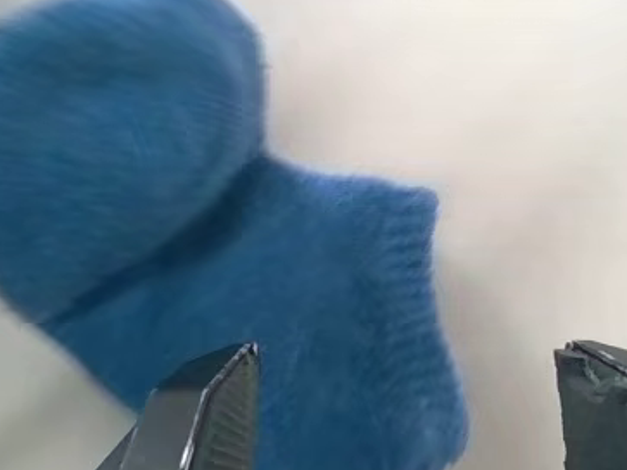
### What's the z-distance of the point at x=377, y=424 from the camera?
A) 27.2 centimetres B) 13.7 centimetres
B)

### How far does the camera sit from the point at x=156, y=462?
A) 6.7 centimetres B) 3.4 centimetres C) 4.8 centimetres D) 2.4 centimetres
A)

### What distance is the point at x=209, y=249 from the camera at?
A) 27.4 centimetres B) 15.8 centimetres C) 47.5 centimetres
B)

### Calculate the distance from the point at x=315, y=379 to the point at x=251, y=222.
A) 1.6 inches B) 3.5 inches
A)

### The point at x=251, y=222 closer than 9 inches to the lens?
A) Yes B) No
A)

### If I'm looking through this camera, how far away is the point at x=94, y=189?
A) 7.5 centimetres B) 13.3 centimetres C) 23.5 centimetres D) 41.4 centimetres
B)

